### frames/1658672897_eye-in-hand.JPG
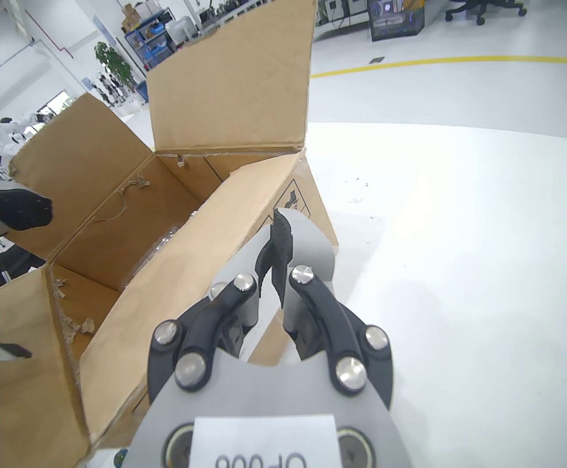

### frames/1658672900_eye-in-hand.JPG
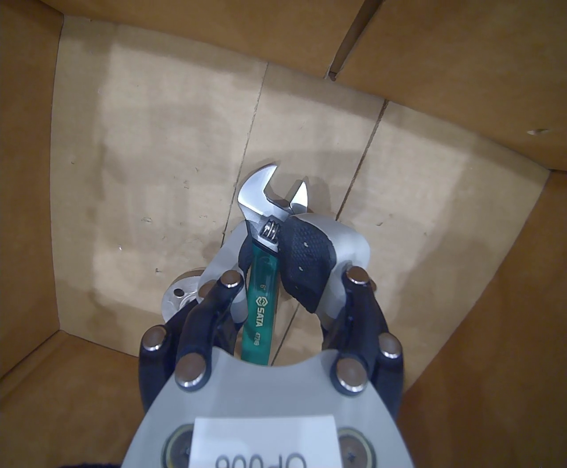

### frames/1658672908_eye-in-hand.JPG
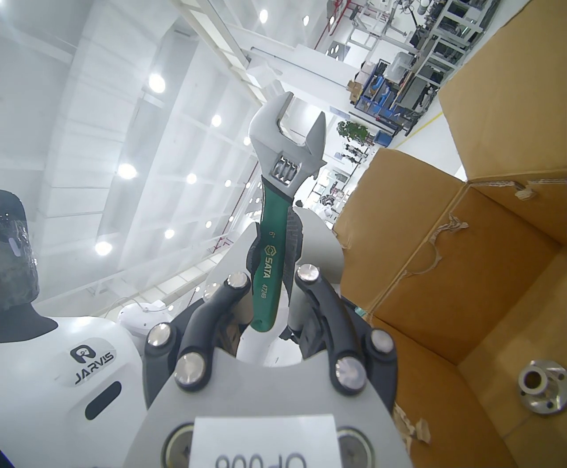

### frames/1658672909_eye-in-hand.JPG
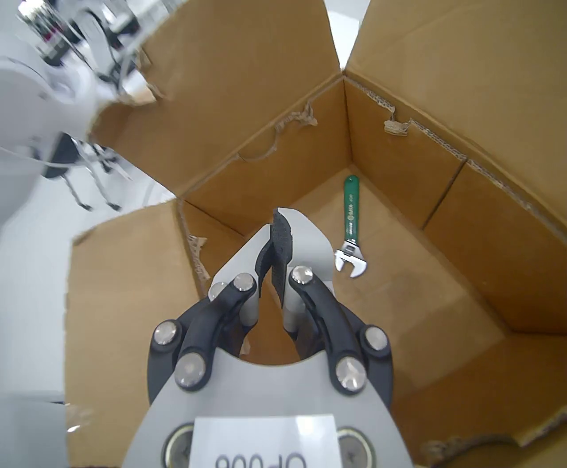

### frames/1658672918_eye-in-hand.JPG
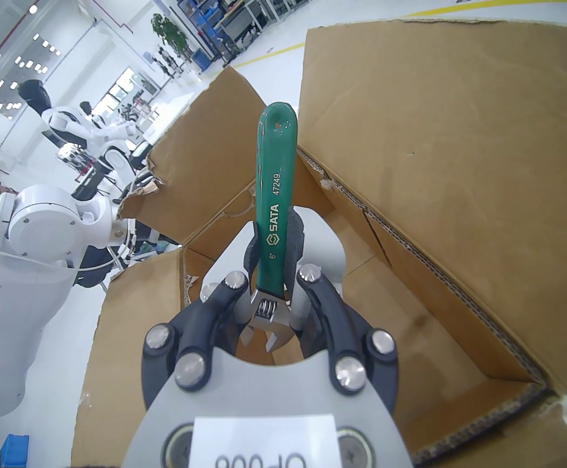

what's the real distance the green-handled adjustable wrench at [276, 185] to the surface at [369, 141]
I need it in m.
0.101 metres
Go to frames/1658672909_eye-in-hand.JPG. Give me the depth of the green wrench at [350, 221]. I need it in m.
I'd say 0.303 metres.
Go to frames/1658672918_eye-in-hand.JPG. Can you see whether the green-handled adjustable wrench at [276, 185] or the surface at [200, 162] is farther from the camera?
It would be the surface at [200, 162].
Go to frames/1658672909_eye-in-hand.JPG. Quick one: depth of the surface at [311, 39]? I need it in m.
Close to 0.188 metres.
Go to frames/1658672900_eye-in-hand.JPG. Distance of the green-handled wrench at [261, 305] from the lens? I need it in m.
Looks like 0.119 metres.
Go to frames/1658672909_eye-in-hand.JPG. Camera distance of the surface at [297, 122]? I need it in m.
Somewhere near 0.238 metres.
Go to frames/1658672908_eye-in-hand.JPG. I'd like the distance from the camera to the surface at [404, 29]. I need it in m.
4.241 metres from the camera.
